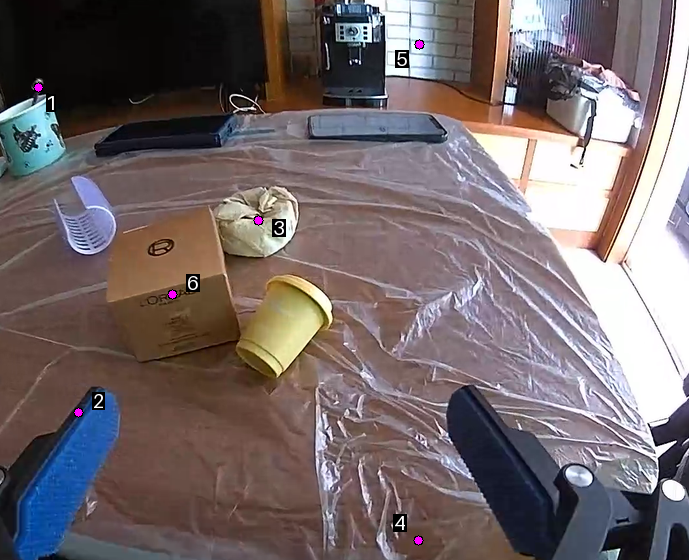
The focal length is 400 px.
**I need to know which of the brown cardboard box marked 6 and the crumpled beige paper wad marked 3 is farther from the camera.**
The crumpled beige paper wad

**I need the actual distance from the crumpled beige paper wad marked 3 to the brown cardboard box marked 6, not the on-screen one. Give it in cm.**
~9.1 centimeters

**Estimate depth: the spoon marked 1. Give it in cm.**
~31.4 centimeters

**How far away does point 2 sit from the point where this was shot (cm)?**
~8.2 centimeters

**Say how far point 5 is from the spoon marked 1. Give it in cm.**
~165.4 centimeters

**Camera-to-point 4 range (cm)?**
~13.3 centimeters

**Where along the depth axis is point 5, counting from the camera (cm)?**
~156.3 centimeters

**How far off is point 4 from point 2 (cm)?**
~13.0 centimeters

